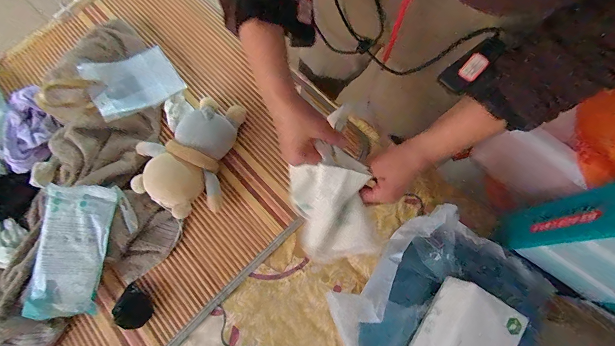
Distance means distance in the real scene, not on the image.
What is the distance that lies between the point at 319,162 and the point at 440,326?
0.307m

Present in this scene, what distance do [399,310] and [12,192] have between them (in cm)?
84.7

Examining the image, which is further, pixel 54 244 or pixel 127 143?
pixel 127 143

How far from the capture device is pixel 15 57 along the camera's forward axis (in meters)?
0.845

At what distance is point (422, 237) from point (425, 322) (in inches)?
5.28

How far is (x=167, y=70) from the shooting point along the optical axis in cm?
76.5

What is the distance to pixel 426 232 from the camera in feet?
1.685

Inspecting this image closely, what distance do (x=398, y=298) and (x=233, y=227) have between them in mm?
364

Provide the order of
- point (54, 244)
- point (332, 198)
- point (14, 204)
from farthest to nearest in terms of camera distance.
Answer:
1. point (14, 204)
2. point (54, 244)
3. point (332, 198)

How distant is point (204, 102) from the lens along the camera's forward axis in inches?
27.72

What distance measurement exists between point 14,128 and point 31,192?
0.498 feet

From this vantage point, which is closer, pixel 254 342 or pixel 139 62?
pixel 254 342

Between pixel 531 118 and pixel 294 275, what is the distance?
0.477 meters

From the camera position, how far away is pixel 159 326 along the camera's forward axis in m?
0.580

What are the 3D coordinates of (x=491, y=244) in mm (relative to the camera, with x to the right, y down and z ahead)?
(332, 130, 528)

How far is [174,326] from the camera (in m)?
0.579

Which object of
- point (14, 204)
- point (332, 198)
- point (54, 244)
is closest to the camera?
point (332, 198)

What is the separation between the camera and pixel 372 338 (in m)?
0.471

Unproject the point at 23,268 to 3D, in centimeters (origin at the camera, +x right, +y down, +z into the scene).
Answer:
(-54.1, 18.1, 55.6)

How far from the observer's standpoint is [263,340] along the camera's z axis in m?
0.573

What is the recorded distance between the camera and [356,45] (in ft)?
1.901

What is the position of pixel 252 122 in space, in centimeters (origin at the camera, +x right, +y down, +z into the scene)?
(-13.3, -12.1, 70.5)

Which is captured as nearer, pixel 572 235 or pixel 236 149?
pixel 572 235
